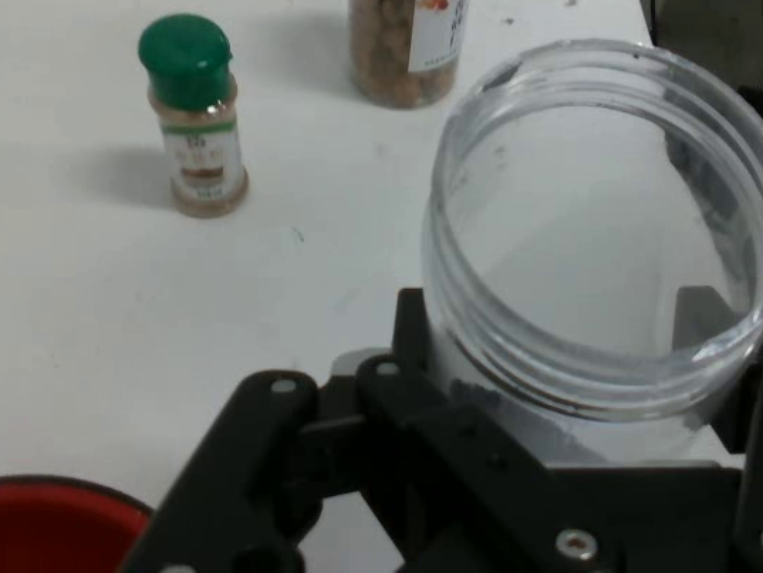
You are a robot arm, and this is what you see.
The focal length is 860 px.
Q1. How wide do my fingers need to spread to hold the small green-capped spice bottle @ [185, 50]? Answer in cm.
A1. 3

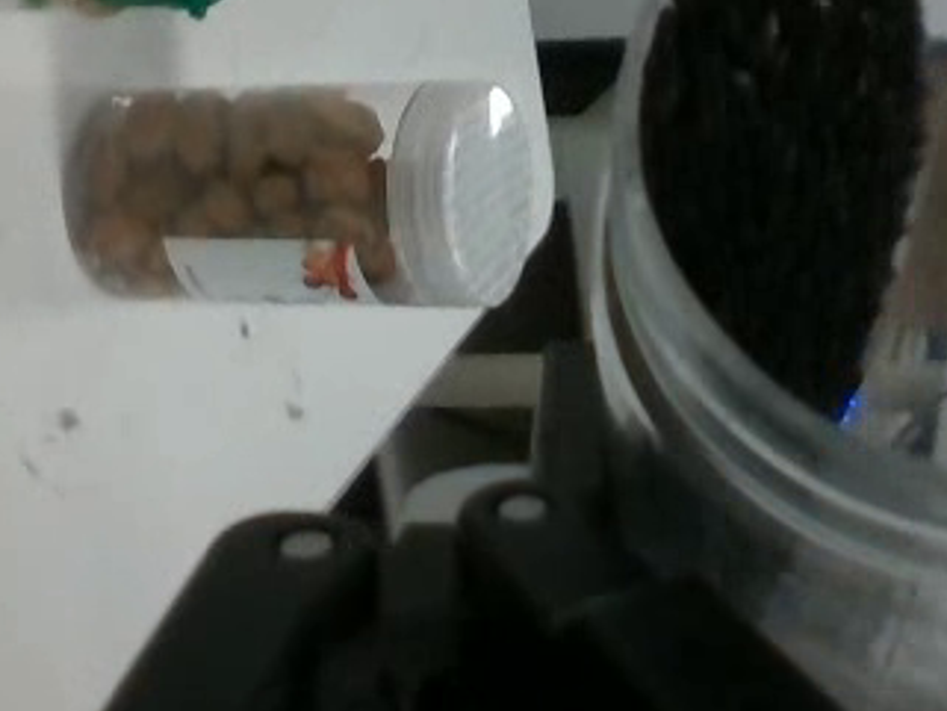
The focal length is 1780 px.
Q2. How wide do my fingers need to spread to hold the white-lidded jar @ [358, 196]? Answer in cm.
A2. 6

